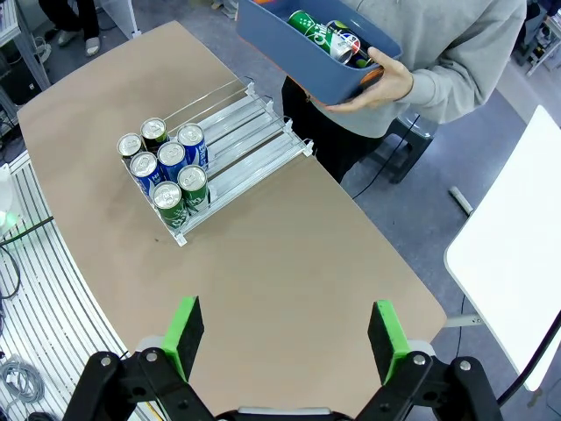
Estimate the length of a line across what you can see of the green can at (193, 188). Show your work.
True size ≈ 4.7 cm
Edge pixels: (183, 193), (207, 183)
Apparent size = √((207 − 183)² + (193 − 183)²) = 26 px
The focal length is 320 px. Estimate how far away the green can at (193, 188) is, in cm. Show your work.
Depth = focal length × true size ÷ apparent size = 320 × 4.7 ÷ 26 = 57.8 cm
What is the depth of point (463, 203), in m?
1.83
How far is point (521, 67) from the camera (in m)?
2.73
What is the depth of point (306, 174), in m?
0.73
